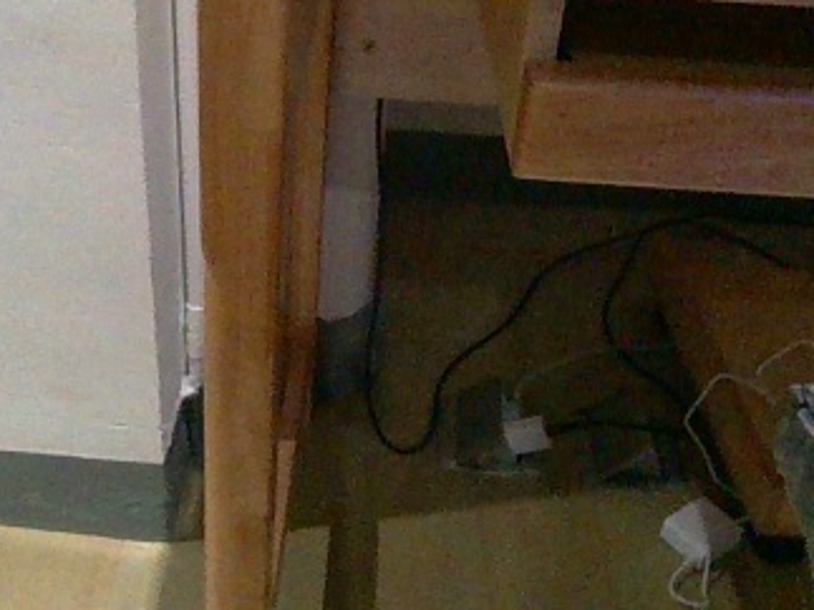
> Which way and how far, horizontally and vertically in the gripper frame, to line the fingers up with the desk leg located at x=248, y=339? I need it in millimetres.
Left by 28 millimetres / down by 234 millimetres.
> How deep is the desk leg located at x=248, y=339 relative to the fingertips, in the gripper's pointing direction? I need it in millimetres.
315 millimetres.
